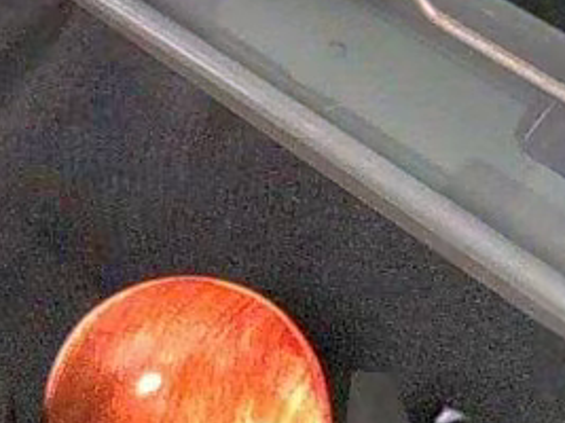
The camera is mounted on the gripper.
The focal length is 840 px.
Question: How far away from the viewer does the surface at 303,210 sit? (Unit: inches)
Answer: About 8.7 inches

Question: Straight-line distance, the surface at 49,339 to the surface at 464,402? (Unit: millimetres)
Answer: About 100 millimetres

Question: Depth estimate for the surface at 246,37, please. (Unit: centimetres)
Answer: About 22.8 centimetres

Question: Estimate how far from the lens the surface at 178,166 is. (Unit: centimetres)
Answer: About 22.1 centimetres

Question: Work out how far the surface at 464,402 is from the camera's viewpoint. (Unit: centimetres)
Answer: About 21.5 centimetres

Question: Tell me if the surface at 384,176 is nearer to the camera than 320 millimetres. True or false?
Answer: True

